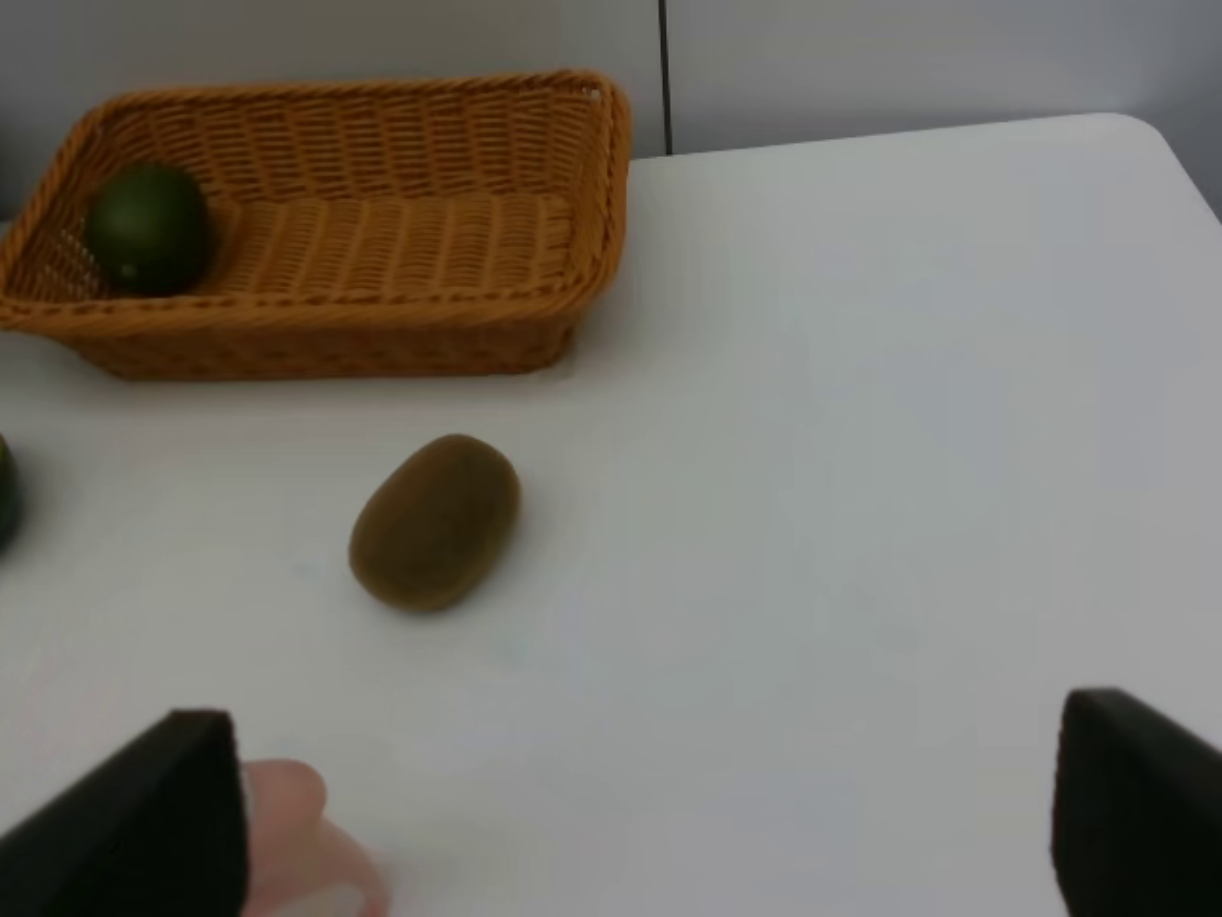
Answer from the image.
**Question:** With y measured upward from the image's bottom edge, is the y of the brown kiwi greater than the y of the pink bottle @ (312, 870)?
**Answer:** yes

**Question:** To centre the pink bottle @ (312, 870) in the shot, which way should the camera pan, left or right?
**Answer:** left

**Question:** If this image were a map with north pointing up, which of the brown kiwi or the pink bottle @ (312, 870) would lie further north?
**Answer:** the brown kiwi

**Question:** For the longest reach from an image edge to the pink bottle @ (312, 870), should the arm enter from the left or right edge?
**Answer:** right

